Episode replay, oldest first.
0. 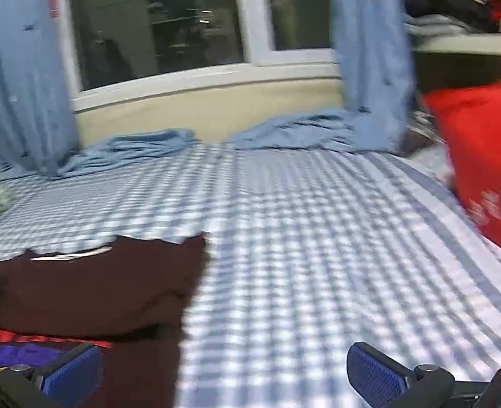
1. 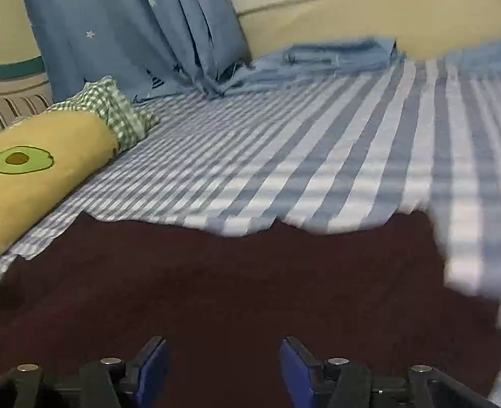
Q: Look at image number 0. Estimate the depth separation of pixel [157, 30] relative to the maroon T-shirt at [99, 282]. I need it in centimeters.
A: 94 cm
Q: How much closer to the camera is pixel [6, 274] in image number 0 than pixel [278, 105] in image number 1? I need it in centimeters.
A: 24 cm
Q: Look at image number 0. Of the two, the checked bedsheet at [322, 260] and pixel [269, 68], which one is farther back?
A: pixel [269, 68]
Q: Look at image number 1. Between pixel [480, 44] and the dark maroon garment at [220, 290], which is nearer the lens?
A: the dark maroon garment at [220, 290]
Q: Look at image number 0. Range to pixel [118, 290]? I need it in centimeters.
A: 57 cm
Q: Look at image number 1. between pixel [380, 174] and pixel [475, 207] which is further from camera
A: pixel [380, 174]
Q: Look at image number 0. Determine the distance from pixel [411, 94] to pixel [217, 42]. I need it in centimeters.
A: 86 cm
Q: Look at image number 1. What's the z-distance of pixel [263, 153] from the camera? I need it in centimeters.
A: 64 cm
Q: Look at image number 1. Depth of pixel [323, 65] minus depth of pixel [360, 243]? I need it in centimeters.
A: 68 cm
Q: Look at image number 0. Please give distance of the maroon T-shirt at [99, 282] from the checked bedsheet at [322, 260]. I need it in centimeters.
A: 38 cm
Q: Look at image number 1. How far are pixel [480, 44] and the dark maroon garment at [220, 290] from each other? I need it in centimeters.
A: 109 cm
